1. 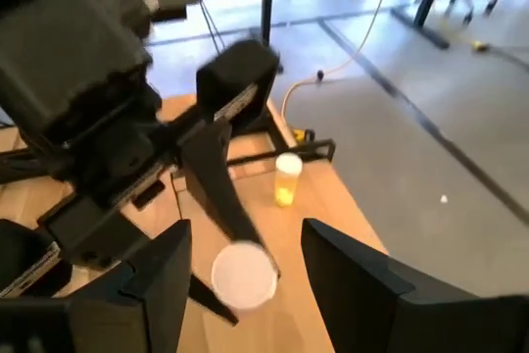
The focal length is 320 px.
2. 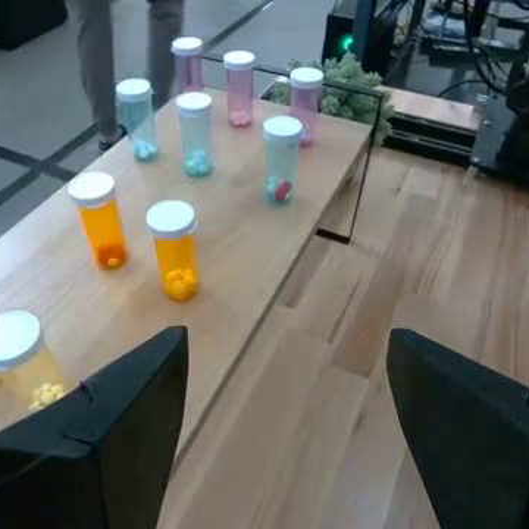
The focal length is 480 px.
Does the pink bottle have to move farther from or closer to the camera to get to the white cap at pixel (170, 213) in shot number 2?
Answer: closer
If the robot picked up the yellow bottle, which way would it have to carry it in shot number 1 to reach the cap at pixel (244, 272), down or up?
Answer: down
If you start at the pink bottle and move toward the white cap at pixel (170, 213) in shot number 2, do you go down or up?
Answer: down
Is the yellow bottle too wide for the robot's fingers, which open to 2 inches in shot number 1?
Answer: no
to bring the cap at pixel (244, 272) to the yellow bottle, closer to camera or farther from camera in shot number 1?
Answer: farther
